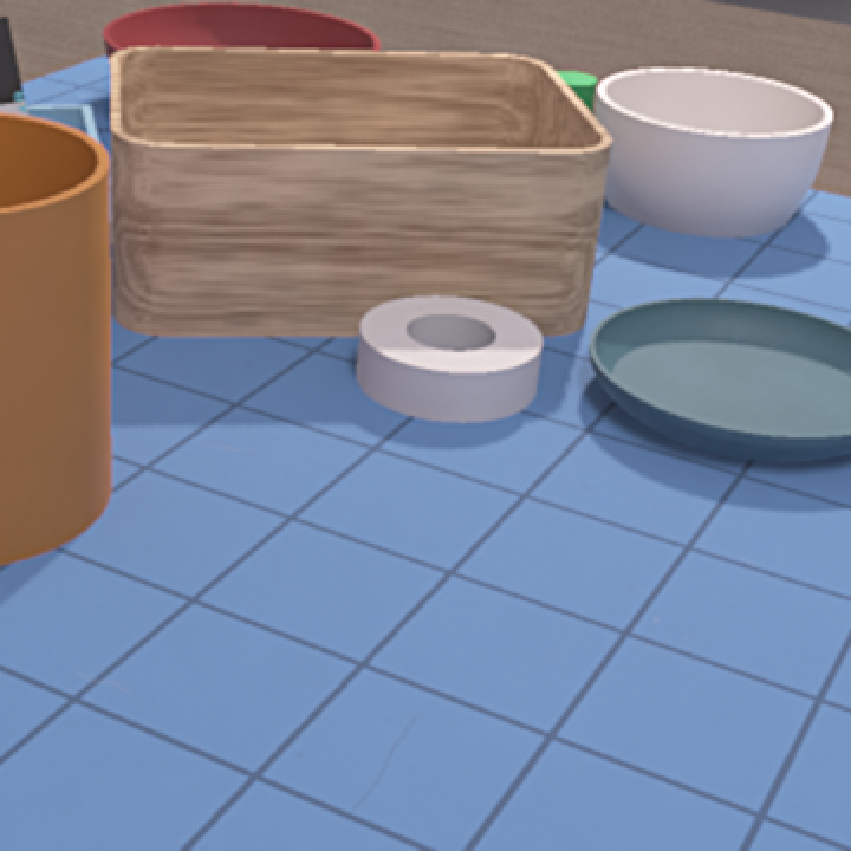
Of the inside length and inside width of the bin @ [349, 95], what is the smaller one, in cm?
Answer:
12 centimeters.
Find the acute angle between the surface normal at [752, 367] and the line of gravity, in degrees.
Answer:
0 degrees.
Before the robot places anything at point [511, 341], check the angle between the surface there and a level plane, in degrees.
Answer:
0 degrees.
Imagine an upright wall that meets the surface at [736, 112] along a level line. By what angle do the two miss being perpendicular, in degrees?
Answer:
85 degrees.
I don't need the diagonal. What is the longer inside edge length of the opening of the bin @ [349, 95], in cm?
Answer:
18 centimeters.
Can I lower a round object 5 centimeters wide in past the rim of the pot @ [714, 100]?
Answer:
Yes.
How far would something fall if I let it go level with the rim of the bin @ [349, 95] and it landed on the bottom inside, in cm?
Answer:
7 centimeters.
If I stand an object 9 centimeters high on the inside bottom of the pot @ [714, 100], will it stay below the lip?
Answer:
No.
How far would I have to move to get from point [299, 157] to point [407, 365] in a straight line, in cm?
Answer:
9 centimeters.
